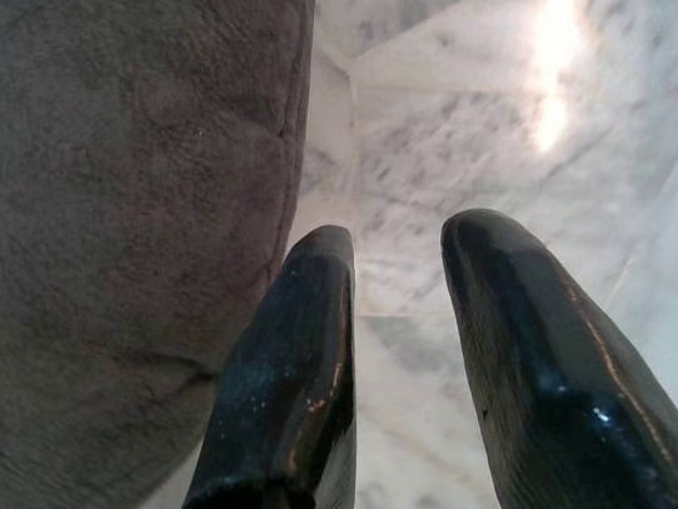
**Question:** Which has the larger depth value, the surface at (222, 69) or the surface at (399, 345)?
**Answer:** The surface at (399, 345) lies farther out.

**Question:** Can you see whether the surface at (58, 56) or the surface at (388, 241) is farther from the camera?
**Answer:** That would be the surface at (388, 241).

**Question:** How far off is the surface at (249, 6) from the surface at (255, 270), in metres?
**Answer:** They're about 0.063 meters apart.

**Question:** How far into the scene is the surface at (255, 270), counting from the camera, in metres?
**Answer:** Its depth is about 0.125 meters.

